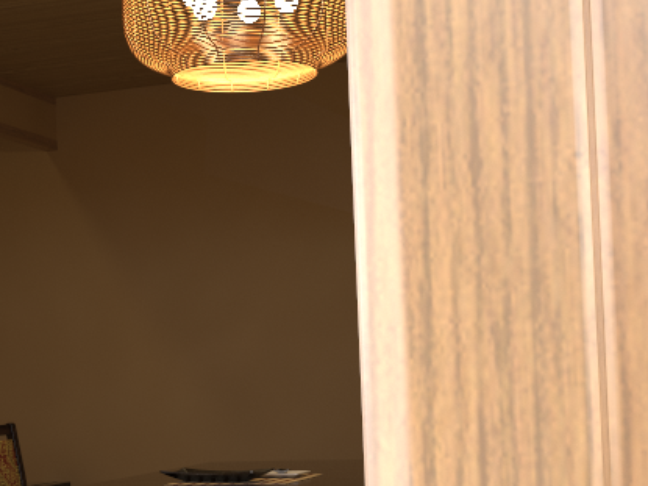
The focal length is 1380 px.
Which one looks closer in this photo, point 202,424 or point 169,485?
point 169,485

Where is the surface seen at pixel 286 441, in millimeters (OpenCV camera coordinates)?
(-218, 1164, 8078)

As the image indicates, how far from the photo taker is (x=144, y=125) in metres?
8.50

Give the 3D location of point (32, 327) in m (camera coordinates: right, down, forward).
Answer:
(-1.84, 0.53, 8.61)

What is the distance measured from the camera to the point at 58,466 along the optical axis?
27.8ft

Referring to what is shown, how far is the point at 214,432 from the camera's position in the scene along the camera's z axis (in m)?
8.21

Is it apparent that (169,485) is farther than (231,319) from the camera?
No

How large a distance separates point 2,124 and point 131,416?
1917 millimetres

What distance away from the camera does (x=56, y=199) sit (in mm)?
8632

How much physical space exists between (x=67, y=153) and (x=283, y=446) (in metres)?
2.29

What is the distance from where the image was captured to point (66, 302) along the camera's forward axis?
8561 millimetres

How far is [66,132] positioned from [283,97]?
1.43 meters

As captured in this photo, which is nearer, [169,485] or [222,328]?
[169,485]

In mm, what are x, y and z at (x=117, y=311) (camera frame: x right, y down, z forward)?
(-1267, 420, 8450)

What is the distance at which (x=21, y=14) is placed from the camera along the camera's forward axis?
266 inches

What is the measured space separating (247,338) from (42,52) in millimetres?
2037

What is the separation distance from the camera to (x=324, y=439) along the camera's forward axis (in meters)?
8.01

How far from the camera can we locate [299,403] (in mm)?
8069

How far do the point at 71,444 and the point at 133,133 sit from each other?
196 centimetres

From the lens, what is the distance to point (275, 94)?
827 cm

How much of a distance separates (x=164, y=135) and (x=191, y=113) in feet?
0.70
